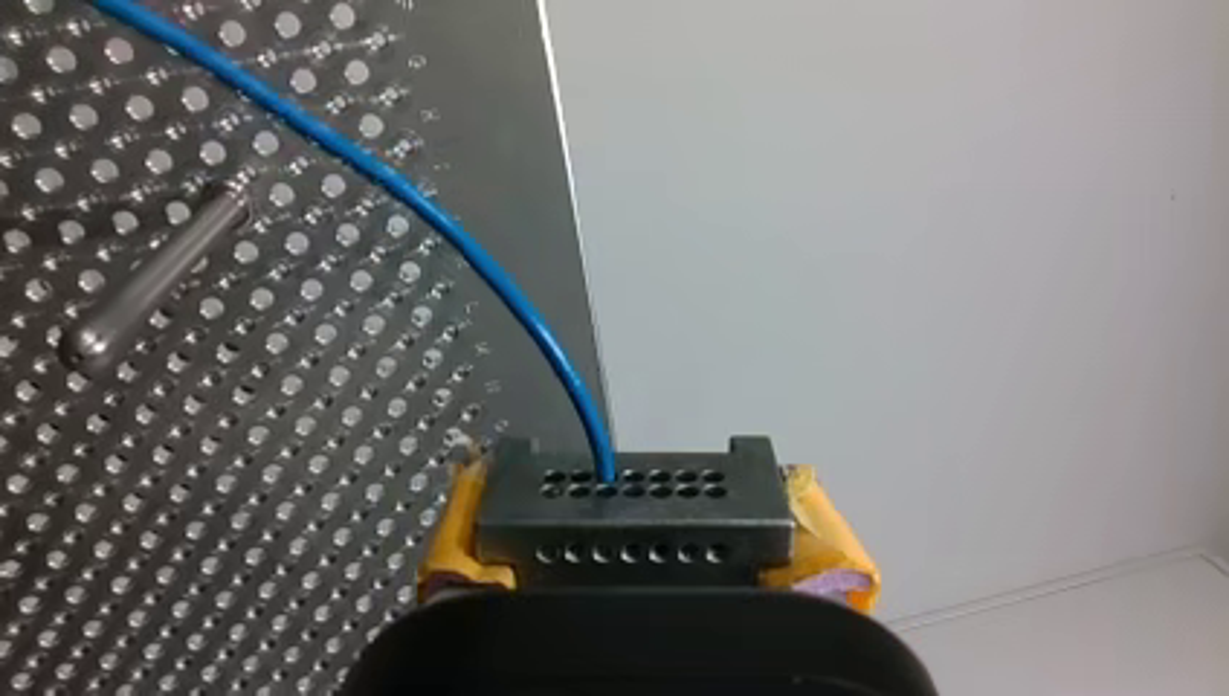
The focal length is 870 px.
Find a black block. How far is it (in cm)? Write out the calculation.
Location: (636, 508)
Opposite edges: (479, 510), (789, 510)
Apparent size = 789 - 479 = 310 px
Actual size: about 4.1 cm
Depth = focal length * actual size / apparent size = 870 * 4.1 / 310 = 11.5 cm
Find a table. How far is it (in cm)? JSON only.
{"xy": [291, 479], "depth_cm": 39.3}
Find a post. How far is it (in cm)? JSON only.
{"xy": [157, 282], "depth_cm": 24.2}
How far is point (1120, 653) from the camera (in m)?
1.251
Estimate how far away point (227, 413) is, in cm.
37.6
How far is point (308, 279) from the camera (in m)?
0.361
